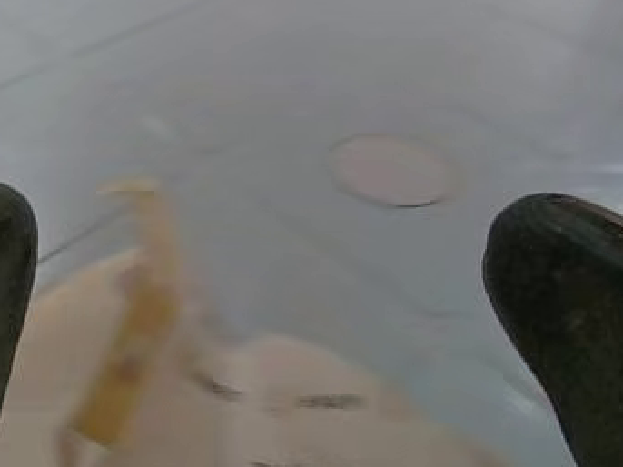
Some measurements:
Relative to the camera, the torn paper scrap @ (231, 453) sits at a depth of 6.8 inches.
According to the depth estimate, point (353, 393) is 7.5 inches from the camera.
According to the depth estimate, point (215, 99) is 12.7 inches from the camera.
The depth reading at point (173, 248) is 9.1 inches.
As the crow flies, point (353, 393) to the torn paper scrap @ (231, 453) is 1.4 inches.
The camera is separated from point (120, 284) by 8.5 inches.
